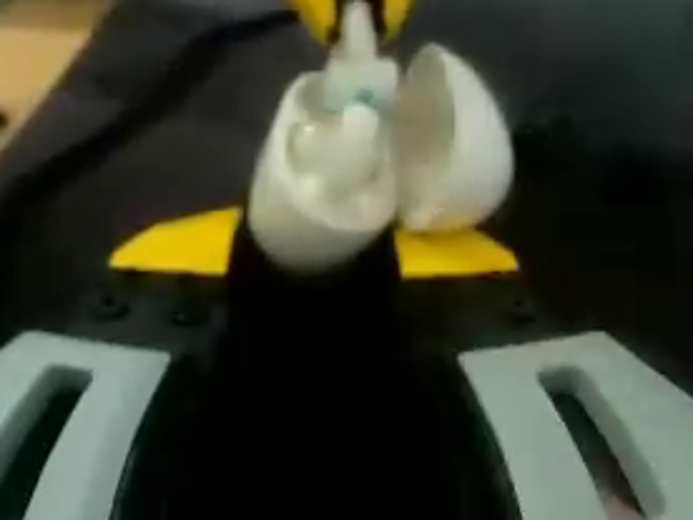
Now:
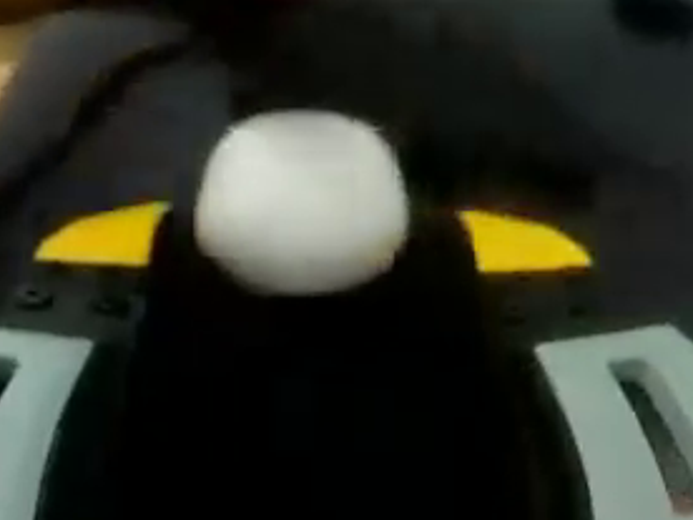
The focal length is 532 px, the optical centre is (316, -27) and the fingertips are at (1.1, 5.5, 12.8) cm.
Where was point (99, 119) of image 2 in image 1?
[169, 104]
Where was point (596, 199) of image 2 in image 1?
[675, 215]
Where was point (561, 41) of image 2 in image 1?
[649, 46]
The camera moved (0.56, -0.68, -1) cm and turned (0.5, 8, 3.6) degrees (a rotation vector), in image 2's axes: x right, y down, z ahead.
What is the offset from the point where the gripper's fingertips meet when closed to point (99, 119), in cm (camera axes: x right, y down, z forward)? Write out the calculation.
Same point in image 1: (169, 104)
Lens distortion: too large to triangulate
Estimated depth ≈ 19.6 cm
Right of the camera ≈ -8.8 cm
Down from the camera ≈ 5.9 cm
Offset = (right, down, depth) - fingertips = (-8.8, 5.9, 19.6) - (1.1, 5.5, 12.8) = (-9.9, 0.4, 6.8) cm
Would closing now pinch that exact spot? no
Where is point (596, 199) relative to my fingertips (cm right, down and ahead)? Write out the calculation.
Same point in image 1: (675, 215)
Lens distortion: too large to triangulate
Estimated depth ≈ 13.5 cm
Right of the camera ≈ 8.5 cm
Down from the camera ≈ 6.9 cm
Offset = (right, down, depth) - fingertips = (8.5, 6.9, 13.5) - (1.1, 5.5, 12.8) = (7.4, 1.4, 0.7) cm
Would closing now pinch that exact spot? no
